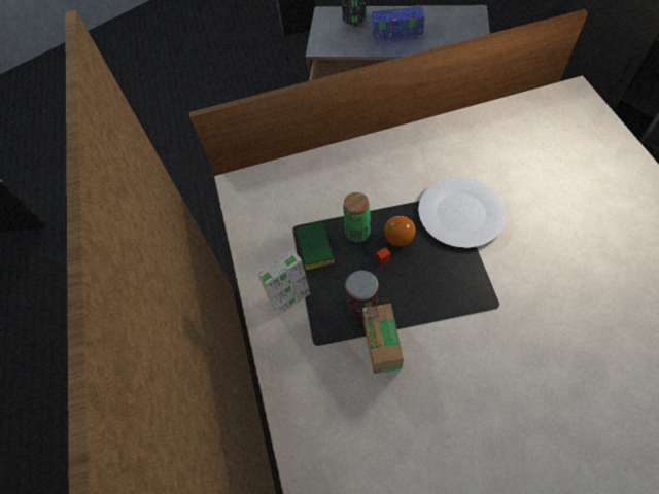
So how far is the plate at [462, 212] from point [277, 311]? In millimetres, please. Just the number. 556
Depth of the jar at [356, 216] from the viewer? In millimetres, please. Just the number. 1171
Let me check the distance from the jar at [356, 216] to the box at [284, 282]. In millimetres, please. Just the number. 243
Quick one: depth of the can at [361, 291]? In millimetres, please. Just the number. 1080
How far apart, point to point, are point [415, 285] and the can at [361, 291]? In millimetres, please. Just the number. 184
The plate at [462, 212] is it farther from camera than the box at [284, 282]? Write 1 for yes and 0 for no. 1
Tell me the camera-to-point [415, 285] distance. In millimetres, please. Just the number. 1199
